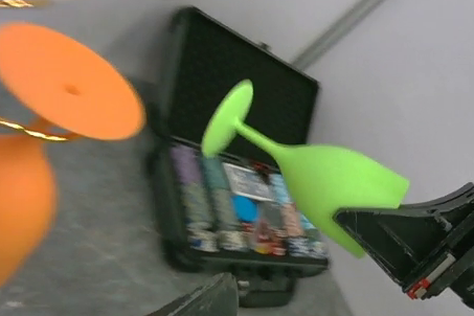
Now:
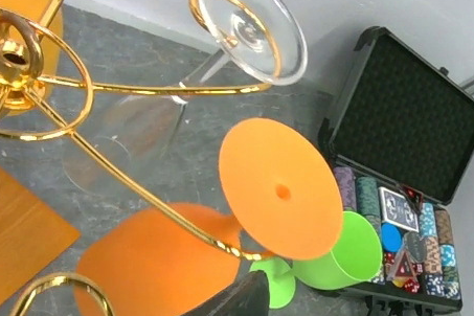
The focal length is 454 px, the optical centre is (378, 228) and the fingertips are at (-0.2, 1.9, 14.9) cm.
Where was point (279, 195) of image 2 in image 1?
[69, 91]
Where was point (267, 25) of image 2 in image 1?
out of view
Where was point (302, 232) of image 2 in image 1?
[104, 123]
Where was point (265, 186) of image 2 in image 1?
[53, 84]
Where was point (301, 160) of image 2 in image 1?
[85, 66]
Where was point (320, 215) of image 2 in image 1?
[121, 113]
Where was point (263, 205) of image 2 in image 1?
[55, 98]
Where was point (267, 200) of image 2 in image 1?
[58, 94]
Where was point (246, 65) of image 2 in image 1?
out of view
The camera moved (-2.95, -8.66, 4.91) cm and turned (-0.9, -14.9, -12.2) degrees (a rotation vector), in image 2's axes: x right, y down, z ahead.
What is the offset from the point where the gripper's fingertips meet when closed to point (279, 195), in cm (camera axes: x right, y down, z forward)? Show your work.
In image 1: (69, 91)
Lens distortion: small
With the camera's turn undone = (69, 91) rotated by (0.9, 14.9, 12.2) degrees = (248, 56)
Parallax in y = 56 - 195 = -139 px
Pixels from centre = 56 - 228 = -172 px
Depth = (focal length · move down - pixels from centre · move ahead) / parallax = (454 · (-8.66) - (-172) · 4.91) / (-139) = (-3931.64 - (-844.52)) / (-139) = -3087.12 / (-139) = 22.2 cm
Right of the camera = (x - centre x) · depth / focal length = (279 - 378) · 22.2 / 454 = -4.8 cm
Down from the camera = (y - centre y) · depth / focal length = (195 - 228) · 22.2 / 454 = -1.6 cm
From the fingertips = (right, down, depth) - fingertips = (-4.8, -1.6, 22.2) - (-0.2, 1.9, 14.9) = (-4.6, -3.5, 7.3) cm
Between the fingers? no
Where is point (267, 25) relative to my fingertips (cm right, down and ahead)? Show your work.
In image 1: out of view, so can't triangulate
Depth by eye ≈ 25.3 cm
Right of the camera = (x - centre x) · depth / focal length = (267 - 378) · 25.3 / 454 = -6.2 cm
Down from the camera = (y - centre y) · depth / focal length = (25 - 228) · 25.3 / 454 = -11.3 cm
From the fingertips = (right, down, depth) - fingertips = (-6.2, -11.3, 25.3) - (-0.2, 1.9, 14.9) = (-6.0, -13.2, 10.4) cm
Between the fingers? no
